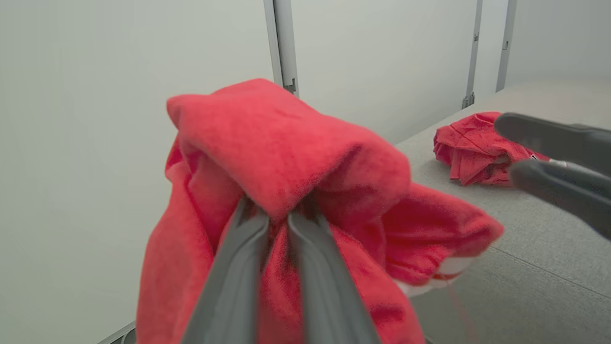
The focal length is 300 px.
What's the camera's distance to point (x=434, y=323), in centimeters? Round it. About 51 centimeters.
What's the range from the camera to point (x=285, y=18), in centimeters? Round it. The depth is 72 centimeters.
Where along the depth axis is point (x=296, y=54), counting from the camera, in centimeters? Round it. The depth is 77 centimeters.
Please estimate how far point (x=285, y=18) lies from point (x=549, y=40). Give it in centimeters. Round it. approx 111 centimeters
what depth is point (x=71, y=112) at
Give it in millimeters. I'd say 486 millimeters.
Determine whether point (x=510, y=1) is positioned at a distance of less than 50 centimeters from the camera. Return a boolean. False
